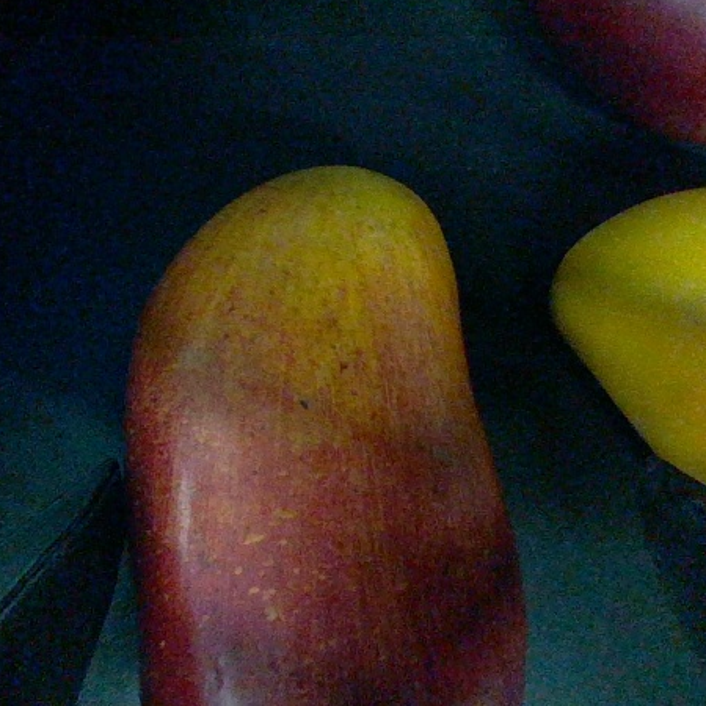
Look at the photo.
Query: The yellow mango at (695, 331) — how much sideways and how much up or down to line up? Report lengths in cm. Use a full sentence.
Result: You point straight at the yellow mango at (695, 331) after moving 5.3 centimetres to the right and 2.0 centimetres up.
Query: What is the two-direction offset between the gripper axis and the red fruit at (695, 33)? Report lengths in cm. Use a full sentence.
Result: In its own frame, the gripper should go toward the red fruit at (695, 33) by 5.9 centimetres to the right and 6.1 centimetres up.
Query: distance from camera to the red fruit at (695, 33)? Report lengths in cm. Use a full sentence.
Result: The camera sees the red fruit at (695, 33) at a depth of 11.0 centimetres.
Query: How much reach is still needed along the approach axis to get level with the yellow mango at (695, 331)? Report lengths in cm. Use a full sentence.
Result: Depth-wise, along the approach, the yellow mango at (695, 331) lies in front of the fingers by 1.2 centimetres.
